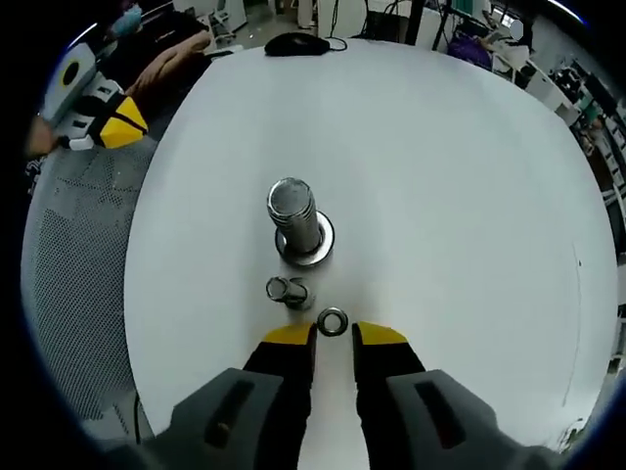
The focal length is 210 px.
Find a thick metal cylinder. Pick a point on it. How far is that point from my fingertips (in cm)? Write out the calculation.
Where the fingertips would meet: pixel (342, 316), depth ~ 12.8 cm
Thick metal cylinder: pixel (291, 211), depth ~ 7.6 cm
Forward = object depth - fingertip depth = 7.6 - 12.8 = -5.2 cm
Right of the fingertips ~ -2.4 cm
Down from the fingertips ~ -6.3 cm
Distance = sqrt(forward**2 + right**2 + down**2) = sqrt((-5.2)**2 + (-2.4)**2 + (-6.3)**2) = 8.5 cm
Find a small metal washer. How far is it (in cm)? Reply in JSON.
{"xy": [331, 310], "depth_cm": 12.7}
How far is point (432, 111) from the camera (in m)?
0.192
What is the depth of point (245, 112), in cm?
19.3
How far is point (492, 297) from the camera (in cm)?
12.4
